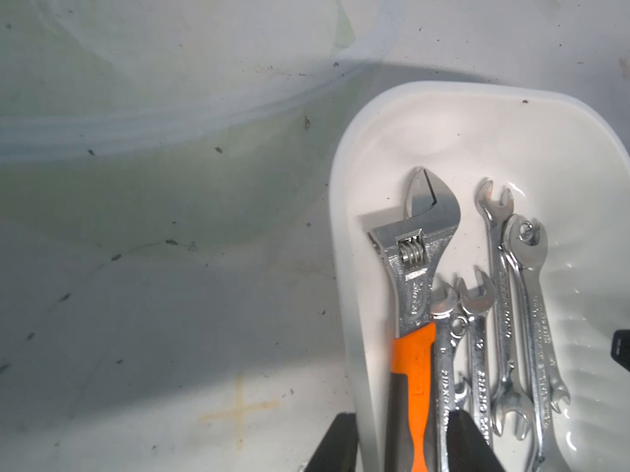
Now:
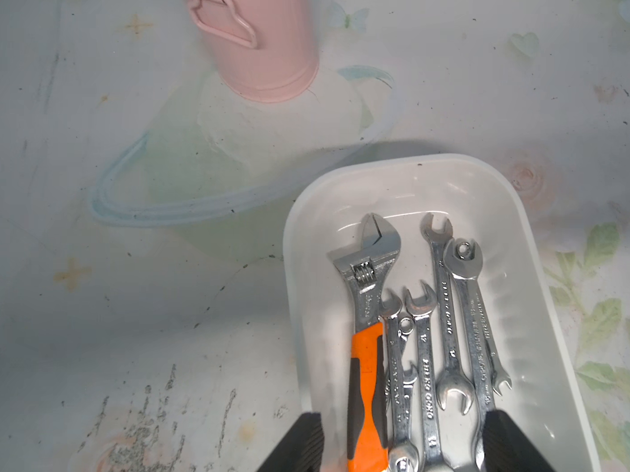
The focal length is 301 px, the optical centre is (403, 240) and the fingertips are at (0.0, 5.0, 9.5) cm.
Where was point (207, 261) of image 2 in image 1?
[32, 244]
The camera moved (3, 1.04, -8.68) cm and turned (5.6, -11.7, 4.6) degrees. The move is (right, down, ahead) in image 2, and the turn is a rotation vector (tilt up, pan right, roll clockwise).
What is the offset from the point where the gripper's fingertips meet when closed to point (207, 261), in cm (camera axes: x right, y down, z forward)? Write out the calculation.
In image 1: (32, 244)
Lens distortion: small
Without the rotation = (32, 244) rotated by (-5.6, 11.7, -4.6) degrees = (157, 292)
Disparity in x = 157 - 207 = -50 px
Pixels from centre = 157 - 403 = -246 px
Depth = (focal length * move right - pixels from centre * move ahead) / disparity = (301 * 3 - (-246) * (-8.68)) / (-50) = (903 - 2135.28) / (-50) = -1232.28 / (-50) = 24.6 cm
Right of the camera ~ -15.9 cm
Down from the camera ~ 1.6 cm
Offset = (right, down, depth) - fingertips = (-15.9, 1.6, 24.6) - (0.0, 5.0, 9.5) = (-15.9, -3.4, 15.1) cm
Between the fingers? no
